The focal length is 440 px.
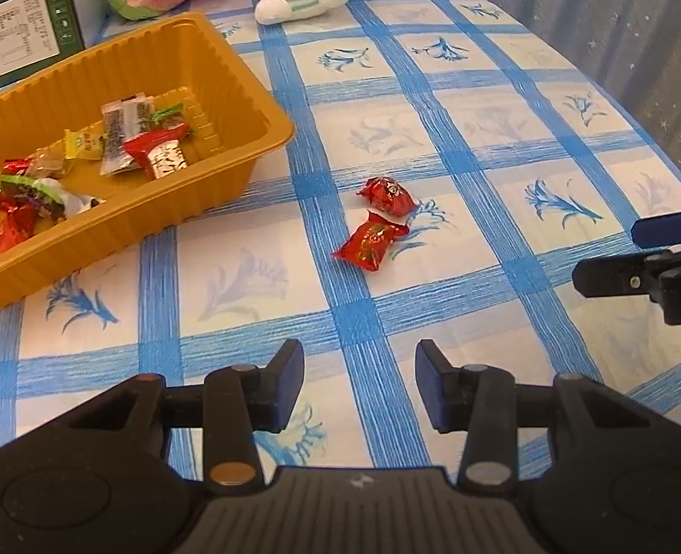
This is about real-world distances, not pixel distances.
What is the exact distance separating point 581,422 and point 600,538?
0.030 m

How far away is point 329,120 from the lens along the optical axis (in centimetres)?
34.6

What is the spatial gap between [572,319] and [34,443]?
0.277 meters

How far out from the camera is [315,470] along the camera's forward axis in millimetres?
63

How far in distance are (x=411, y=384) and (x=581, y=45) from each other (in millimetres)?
914

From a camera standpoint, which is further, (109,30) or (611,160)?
(109,30)

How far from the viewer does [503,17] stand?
1.581 feet

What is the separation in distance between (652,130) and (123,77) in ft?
4.165

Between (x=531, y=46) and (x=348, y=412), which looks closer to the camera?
(x=348, y=412)

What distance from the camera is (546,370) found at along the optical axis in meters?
0.232

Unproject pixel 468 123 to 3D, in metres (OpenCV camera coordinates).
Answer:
(0.111, -0.132, 0.351)

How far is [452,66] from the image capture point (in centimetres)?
39.9

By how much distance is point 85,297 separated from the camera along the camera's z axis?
0.252 meters

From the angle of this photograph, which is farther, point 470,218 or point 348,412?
point 470,218

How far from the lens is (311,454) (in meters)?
0.209

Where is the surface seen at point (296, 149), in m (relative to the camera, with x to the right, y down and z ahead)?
(-0.035, -0.098, 0.328)

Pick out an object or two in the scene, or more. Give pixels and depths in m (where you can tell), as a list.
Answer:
- yellow plastic tray (250, 159)
- green box (22, 19): 0.341 m

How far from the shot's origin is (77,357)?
0.755 ft
